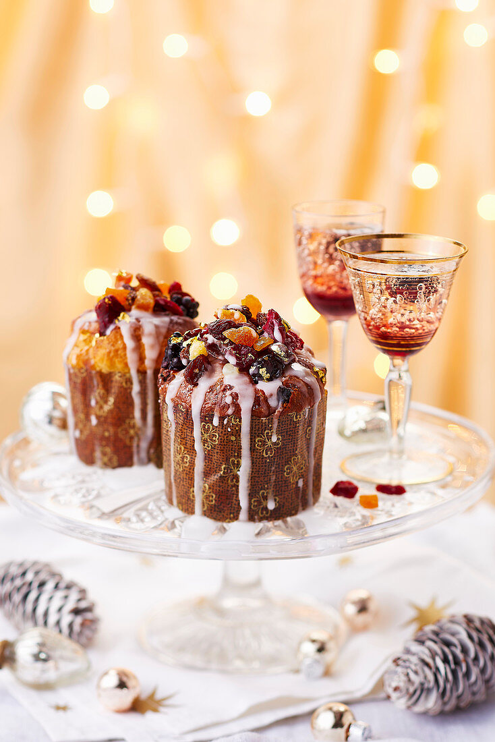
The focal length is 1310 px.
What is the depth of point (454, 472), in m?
0.71
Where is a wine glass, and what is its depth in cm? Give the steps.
Position in the image: (399, 334)
Edge pixels: (397, 483), (401, 236)
Size in pixels = √((401 − 397)² + (483 − 236)²) = 247 px
Real size ≈ 12.8 cm
Depth = focal length × real size ÷ size in pixels = 1310 × 12.8 ÷ 247 = 67.9 cm
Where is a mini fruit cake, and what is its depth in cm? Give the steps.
Position in the image: (243, 417)
Edge pixels: (243, 299), (245, 520)
Size in pixels = √((245 − 243)² + (520 − 299)²) = 221 px
Real size ≈ 11.0 cm
Depth = focal length × real size ÷ size in pixels = 1310 × 11.0 ÷ 221 = 65.2 cm
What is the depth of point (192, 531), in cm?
64.9
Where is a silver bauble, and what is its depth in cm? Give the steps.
Position in the image: (45, 414)
Edge pixels: (44, 381), (46, 444)
Size in pixels = √((46 − 44)² + (444 − 381)²) = 63 px
Real size ≈ 3.6 cm
Depth = focal length × real size ÷ size in pixels = 1310 × 3.6 ÷ 63 = 74.9 cm
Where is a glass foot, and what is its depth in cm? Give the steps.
Position in the image: (236, 631)
Edge pixels: (139, 635), (344, 624)
Size in pixels = √((344 − 139)² + (635 − 624)²) = 205 px
Real size ≈ 11.9 cm
Depth = focal length × real size ÷ size in pixels = 1310 × 11.9 ÷ 205 = 76.0 cm
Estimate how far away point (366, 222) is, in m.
0.75
